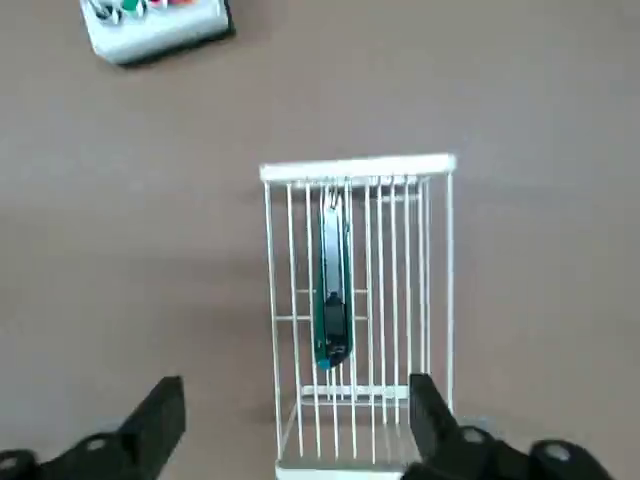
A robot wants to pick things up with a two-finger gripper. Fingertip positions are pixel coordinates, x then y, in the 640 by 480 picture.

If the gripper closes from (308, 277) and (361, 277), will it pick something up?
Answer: Yes

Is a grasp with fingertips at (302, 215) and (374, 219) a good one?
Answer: No

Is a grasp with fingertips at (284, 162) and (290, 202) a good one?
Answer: No

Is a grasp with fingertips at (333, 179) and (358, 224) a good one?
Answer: No

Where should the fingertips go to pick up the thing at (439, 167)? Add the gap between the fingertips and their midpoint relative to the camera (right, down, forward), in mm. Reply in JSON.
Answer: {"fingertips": [[334, 153], [344, 193]], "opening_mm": 40, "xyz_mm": [18, -67, 378]}

